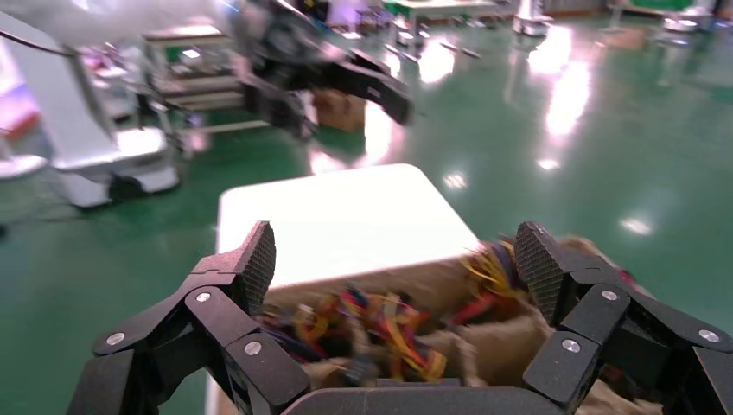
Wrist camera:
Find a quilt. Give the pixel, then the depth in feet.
No quilt in view, so I can't say.

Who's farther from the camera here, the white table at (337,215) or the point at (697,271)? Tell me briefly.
The point at (697,271) is farther.

